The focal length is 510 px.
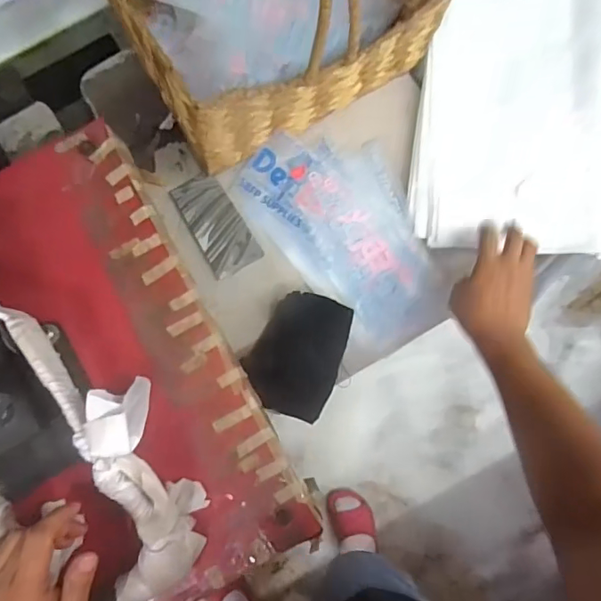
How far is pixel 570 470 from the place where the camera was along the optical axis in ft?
1.219

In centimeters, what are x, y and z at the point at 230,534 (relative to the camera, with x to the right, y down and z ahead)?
(-6.7, 22.5, 45.8)

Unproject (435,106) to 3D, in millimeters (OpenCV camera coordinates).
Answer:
(179, -248, 718)

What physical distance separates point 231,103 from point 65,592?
1.640ft

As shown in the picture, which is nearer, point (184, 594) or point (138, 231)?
point (184, 594)

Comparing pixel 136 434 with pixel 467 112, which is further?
pixel 467 112

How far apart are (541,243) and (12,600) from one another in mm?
671

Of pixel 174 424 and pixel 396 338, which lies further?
pixel 396 338

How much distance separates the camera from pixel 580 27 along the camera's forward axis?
0.740m

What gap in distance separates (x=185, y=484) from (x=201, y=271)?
1.017 ft

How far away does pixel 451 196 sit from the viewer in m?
0.684

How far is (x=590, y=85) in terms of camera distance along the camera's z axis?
71.8 centimetres

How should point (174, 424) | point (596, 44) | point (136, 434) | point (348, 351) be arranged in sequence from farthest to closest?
point (596, 44)
point (348, 351)
point (174, 424)
point (136, 434)

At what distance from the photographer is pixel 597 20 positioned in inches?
29.14

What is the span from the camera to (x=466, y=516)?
132.5cm

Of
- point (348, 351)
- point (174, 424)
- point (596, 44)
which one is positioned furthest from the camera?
point (596, 44)

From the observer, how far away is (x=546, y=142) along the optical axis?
710 mm

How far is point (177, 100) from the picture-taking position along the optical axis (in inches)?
22.86

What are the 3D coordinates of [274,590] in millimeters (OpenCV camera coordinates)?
(-68, 772, 1252)

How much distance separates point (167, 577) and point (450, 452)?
1.100 meters

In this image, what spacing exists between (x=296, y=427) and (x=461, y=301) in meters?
0.854

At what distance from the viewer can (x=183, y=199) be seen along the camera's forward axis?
0.716m

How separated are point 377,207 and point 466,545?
3.468 ft
